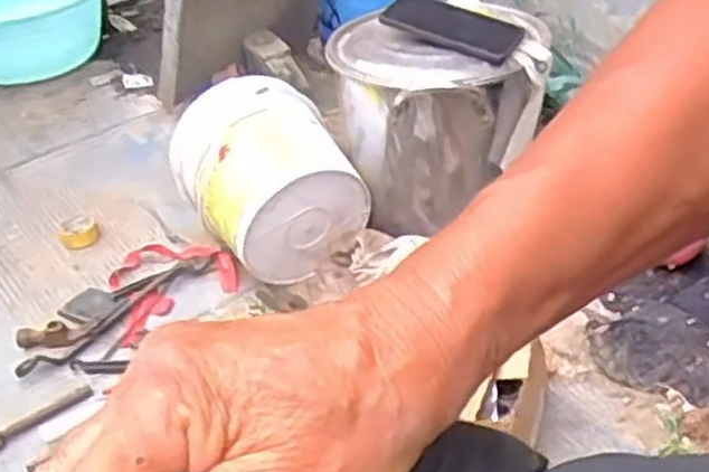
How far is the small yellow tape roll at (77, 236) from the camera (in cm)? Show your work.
Edges: (58, 233), (101, 233)
Physical size ≈ 5.8 cm
Apparent size = 101 - 58 = 43 px
Focal length ≈ 820 px
Distance = focal length * physical size / apparent size = 820 * 5.8 / 43 = 110.6 cm
